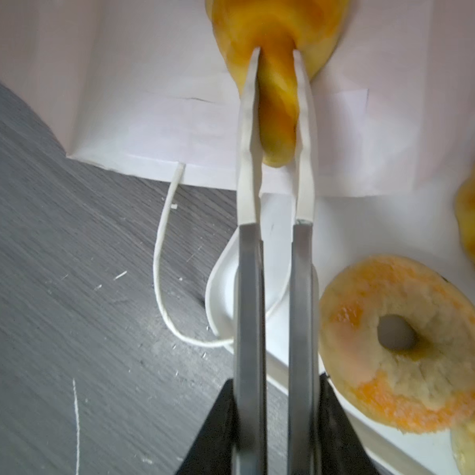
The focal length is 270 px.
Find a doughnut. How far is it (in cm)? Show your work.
Position in the image: (418, 388)
Edges: (353, 405), (453, 286)
Size in pixels = sqrt((453 - 353)**2 + (405 - 286)**2) = 155 px
Physical size ~ 8.1 cm
Distance = focal length * physical size / size in pixels = 270 * 8.1 / 155 = 14.1 cm
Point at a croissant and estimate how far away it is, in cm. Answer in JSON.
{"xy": [276, 25], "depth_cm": 12.6}
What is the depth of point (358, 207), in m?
0.175
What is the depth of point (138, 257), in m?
0.184
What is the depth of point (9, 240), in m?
0.190
